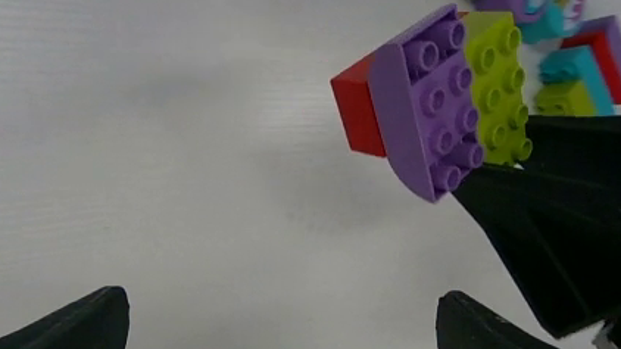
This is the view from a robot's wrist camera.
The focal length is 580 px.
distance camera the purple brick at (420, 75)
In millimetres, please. 192 mm
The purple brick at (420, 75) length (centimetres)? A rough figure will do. 6 cm
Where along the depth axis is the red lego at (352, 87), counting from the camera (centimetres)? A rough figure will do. 21 cm
